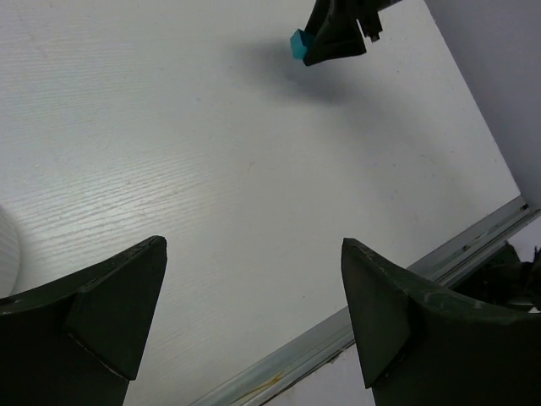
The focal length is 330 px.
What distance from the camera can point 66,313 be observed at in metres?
0.076

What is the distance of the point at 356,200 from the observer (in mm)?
469

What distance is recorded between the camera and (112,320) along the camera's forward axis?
99mm

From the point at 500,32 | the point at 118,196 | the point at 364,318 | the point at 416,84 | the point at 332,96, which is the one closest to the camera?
the point at 364,318

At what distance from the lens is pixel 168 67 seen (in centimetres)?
39.6

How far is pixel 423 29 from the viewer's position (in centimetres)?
65.9

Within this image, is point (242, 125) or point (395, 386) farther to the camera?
point (242, 125)

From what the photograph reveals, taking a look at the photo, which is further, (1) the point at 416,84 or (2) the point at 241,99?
(1) the point at 416,84

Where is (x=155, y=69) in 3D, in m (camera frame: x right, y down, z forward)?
(-0.127, -0.161, 0.389)

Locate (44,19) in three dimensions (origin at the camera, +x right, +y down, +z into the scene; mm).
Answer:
(-233, -199, 348)

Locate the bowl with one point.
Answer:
(5, 253)

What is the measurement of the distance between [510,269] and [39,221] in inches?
24.26

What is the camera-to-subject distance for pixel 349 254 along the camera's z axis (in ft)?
0.434

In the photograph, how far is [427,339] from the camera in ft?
0.228

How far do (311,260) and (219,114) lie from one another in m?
0.213

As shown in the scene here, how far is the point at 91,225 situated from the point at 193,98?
7.38 inches

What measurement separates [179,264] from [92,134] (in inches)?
6.34

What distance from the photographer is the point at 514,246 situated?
1.957ft
